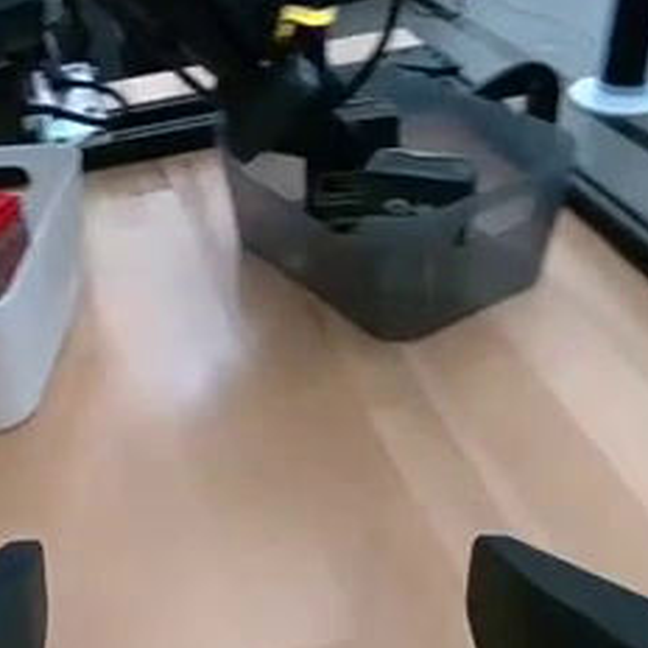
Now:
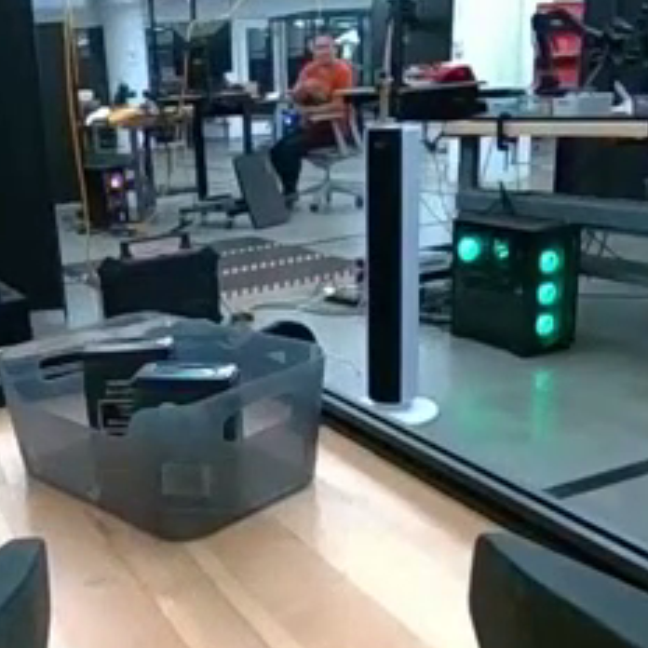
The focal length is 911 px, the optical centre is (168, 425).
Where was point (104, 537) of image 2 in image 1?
[318, 329]
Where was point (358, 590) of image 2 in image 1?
[573, 422]
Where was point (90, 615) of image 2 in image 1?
[302, 419]
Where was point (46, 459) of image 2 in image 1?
[260, 231]
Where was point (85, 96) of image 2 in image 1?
out of view
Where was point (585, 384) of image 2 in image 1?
out of view
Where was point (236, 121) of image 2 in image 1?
out of view
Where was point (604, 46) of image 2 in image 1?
out of view
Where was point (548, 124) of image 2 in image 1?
out of view
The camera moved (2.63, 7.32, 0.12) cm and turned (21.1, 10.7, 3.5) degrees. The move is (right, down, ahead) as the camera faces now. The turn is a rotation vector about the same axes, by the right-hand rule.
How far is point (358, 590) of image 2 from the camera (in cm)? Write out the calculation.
Match in image 1: (573, 422)
Lens distortion: small
Without the rotation = (573, 422) rotated by (-21.1, -10.7, -3.5) degrees = (409, 742)
Parallax in y = 742 - 590 = 152 px
Pixels from centre = 742 - 425 = 317 px
Depth = (focal length * move down - pixels from centre * move ahead) / parallax = (911 * 7.32 - 317 * 0.12) / 152 = (6668.52 - 38.04) / 152 = 6630.48 / 152 = 43.6 cm
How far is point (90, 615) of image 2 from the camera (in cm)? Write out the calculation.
Match in image 1: (302, 419)
Lens distortion: small
Without the rotation = (302, 419) rotated by (-21.1, -10.7, -3.5) degrees = (142, 765)
Parallax in y = 765 - 615 = 150 px
Pixels from centre = 765 - 425 = 340 px
Depth = (focal length * move down - pixels from centre * move ahead) / parallax = (911 * 7.32 - 340 * 0.12) / 150 = (6668.52 - 40.8) / 150 = 6627.72 / 150 = 44.2 cm
